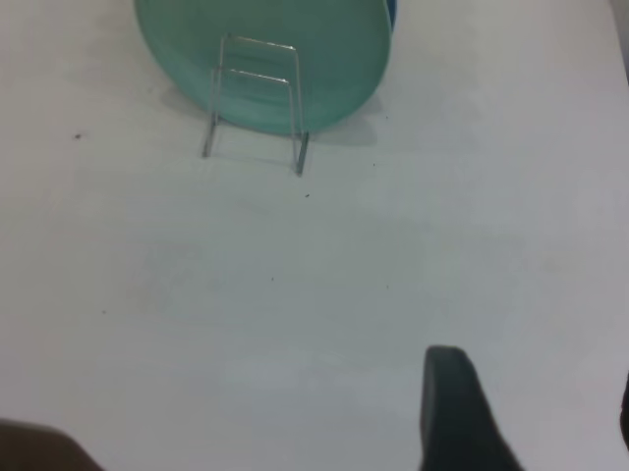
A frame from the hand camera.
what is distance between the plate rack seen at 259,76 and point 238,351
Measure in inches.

My estimate is 9.2 inches.

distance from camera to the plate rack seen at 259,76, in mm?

It's 509 millimetres away.

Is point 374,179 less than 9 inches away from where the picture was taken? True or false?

False

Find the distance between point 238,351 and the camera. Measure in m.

Roughly 0.436 metres.

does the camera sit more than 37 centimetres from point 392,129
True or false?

True

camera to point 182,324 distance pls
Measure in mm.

Maybe 443 millimetres.

